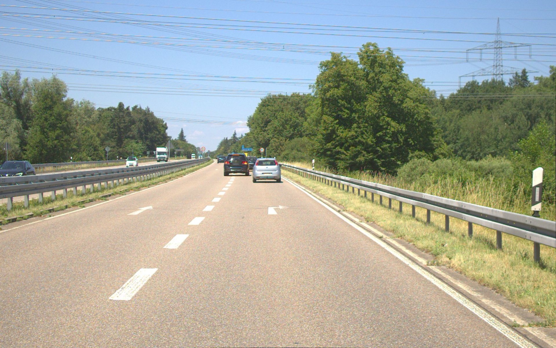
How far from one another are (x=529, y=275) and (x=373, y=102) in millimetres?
65187

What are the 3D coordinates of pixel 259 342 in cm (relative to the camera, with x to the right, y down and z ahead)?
(-13, 140, 814)

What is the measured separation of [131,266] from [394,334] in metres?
6.08

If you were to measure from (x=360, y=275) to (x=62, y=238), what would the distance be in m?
7.54

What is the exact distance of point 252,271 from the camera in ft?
44.2

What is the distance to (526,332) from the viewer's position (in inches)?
343

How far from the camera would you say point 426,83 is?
79783mm

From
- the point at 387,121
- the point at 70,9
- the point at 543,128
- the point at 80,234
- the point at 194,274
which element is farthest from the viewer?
the point at 387,121

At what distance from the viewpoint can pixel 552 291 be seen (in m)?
10.5

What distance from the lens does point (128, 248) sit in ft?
54.4

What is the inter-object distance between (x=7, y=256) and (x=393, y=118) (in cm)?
6353

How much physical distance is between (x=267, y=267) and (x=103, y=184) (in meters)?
28.6

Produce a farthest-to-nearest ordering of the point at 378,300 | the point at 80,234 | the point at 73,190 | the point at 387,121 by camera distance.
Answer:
1. the point at 387,121
2. the point at 73,190
3. the point at 80,234
4. the point at 378,300

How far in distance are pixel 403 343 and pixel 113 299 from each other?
3665mm

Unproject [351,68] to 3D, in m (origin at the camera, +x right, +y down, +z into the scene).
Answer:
(5.95, -8.02, 78.32)

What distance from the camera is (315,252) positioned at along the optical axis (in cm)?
1594

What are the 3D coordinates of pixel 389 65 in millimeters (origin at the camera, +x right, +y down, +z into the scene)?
(8926, -8208, 77834)

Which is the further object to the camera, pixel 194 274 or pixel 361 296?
pixel 194 274

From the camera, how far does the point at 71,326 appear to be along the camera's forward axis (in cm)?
894

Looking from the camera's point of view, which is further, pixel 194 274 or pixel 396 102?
pixel 396 102

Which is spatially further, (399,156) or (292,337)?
(399,156)

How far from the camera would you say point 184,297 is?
35.6 feet

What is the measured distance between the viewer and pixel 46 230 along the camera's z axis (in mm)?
20443
